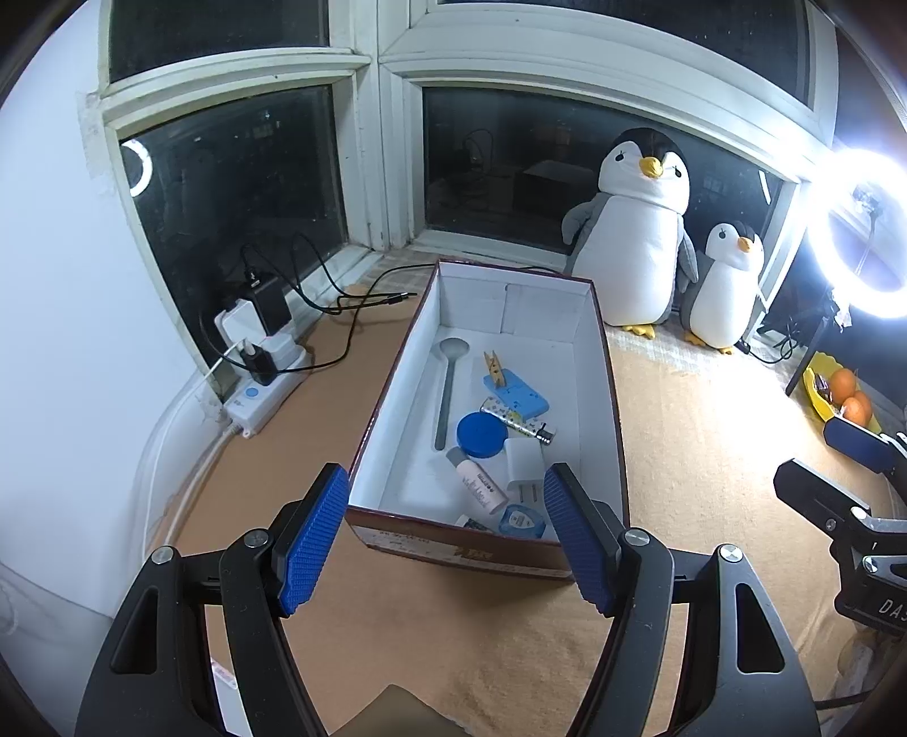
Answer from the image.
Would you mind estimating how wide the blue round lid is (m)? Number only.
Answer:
0.050
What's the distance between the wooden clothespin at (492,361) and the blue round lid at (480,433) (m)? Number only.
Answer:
0.098
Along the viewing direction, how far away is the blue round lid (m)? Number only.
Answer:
0.343
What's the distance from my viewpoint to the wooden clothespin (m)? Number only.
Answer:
0.403
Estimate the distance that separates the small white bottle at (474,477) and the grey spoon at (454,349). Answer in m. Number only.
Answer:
0.183
